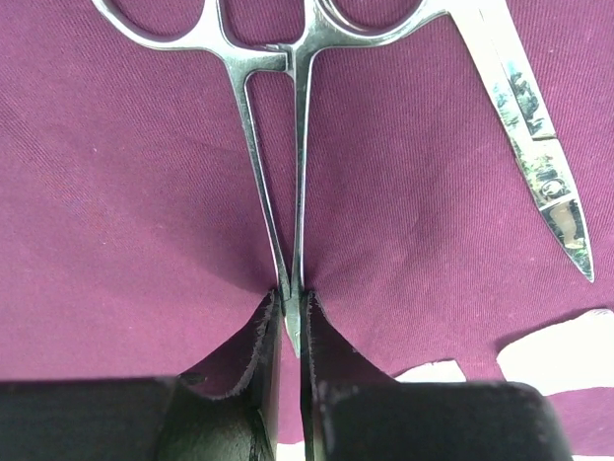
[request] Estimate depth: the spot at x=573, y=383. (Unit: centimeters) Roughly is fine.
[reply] It's 19 cm away.
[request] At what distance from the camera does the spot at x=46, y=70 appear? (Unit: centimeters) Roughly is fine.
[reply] Close to 9 cm.
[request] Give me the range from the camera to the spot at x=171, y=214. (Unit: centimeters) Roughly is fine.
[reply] Maybe 12 cm.
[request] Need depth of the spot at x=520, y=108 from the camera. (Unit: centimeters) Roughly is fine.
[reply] It's roughly 9 cm from the lens.
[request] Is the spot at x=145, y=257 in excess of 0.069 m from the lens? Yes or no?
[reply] Yes
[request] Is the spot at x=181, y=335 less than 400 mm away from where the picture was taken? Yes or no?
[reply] Yes
